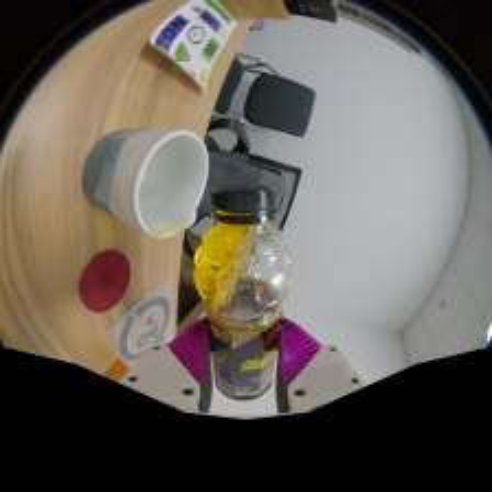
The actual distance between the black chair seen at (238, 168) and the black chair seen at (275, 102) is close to 518 millimetres.
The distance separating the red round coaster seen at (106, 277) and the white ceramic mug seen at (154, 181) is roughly 134 millimetres.
